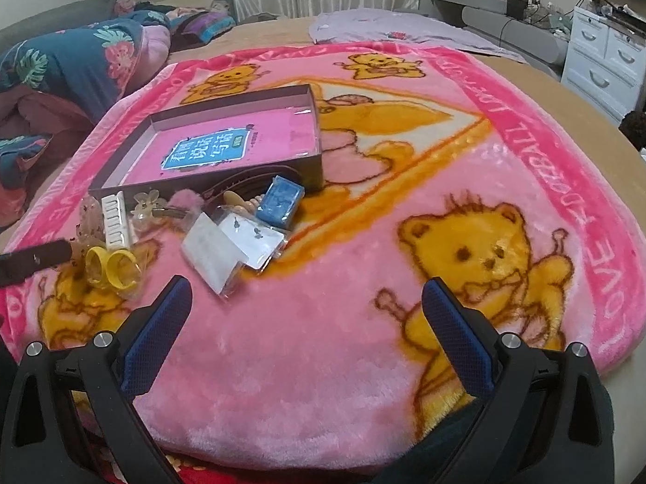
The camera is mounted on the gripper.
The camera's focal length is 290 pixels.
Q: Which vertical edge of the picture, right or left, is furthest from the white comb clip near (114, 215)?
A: right
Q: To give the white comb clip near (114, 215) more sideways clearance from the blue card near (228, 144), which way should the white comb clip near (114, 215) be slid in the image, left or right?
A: left
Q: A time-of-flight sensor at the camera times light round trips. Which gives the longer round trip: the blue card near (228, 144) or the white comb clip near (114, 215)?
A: the blue card
